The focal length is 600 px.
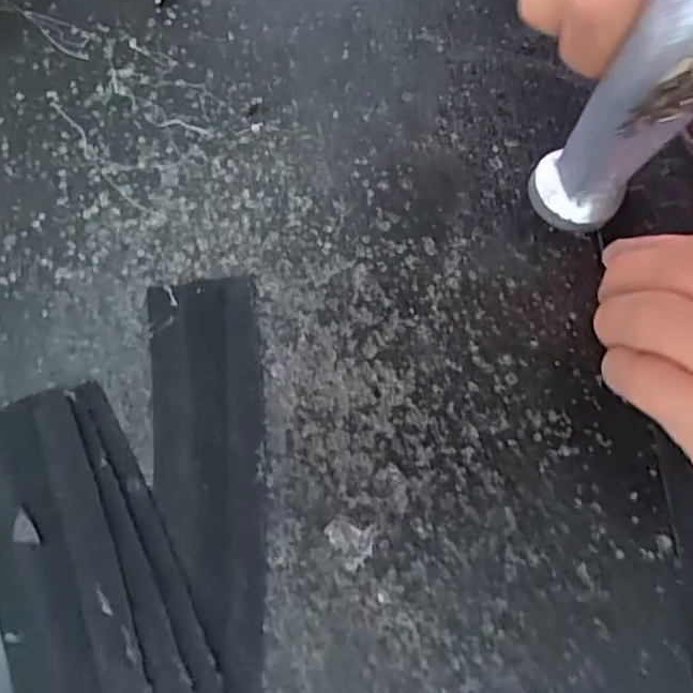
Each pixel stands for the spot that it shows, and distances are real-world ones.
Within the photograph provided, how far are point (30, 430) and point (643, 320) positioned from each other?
173 millimetres

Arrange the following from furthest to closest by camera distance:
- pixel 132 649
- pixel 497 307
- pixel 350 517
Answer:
pixel 497 307
pixel 350 517
pixel 132 649

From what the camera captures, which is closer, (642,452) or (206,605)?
(206,605)

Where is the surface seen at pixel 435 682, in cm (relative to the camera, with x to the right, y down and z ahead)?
(2.3, 8.7, 18.0)

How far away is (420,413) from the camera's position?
7.74 inches

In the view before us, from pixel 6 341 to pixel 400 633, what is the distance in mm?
143

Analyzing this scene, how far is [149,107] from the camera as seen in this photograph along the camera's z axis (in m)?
0.21

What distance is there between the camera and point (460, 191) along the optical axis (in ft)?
0.71

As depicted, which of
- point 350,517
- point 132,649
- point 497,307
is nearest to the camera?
point 132,649

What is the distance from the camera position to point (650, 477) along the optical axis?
199 mm

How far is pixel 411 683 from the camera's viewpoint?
17.9 centimetres

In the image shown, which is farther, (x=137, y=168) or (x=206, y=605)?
(x=137, y=168)

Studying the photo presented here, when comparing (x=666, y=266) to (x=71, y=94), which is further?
(x=71, y=94)

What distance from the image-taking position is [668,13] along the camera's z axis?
5.04 inches

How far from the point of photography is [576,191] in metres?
0.19

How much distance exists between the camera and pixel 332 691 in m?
0.18

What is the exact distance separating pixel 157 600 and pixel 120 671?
0.65 inches

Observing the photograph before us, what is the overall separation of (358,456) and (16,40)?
19.9 cm

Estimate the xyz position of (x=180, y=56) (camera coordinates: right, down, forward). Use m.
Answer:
(-0.065, -0.114, 0.218)

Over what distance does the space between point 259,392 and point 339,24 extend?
15.3 cm

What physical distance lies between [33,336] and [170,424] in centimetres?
5.2

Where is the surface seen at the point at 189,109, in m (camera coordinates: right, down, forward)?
(-0.059, -0.090, 0.213)

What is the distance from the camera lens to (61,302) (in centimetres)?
19.2
